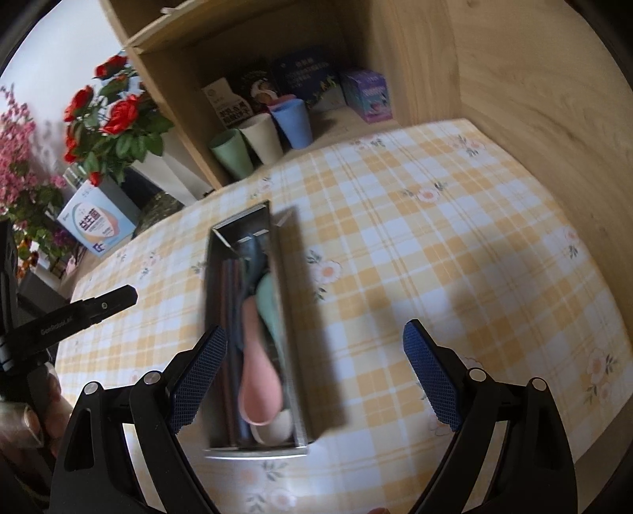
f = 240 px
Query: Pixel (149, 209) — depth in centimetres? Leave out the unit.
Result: 64.6
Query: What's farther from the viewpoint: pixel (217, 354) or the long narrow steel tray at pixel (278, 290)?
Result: long narrow steel tray at pixel (278, 290)
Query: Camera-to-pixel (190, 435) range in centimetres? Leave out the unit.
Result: 19.5
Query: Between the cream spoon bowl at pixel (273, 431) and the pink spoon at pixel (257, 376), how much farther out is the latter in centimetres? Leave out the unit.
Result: 3.0
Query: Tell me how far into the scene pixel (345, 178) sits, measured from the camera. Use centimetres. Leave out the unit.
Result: 35.7
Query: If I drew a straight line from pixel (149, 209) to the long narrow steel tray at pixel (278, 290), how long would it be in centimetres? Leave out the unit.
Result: 67.7
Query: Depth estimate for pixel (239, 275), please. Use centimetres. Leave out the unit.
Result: 30.3
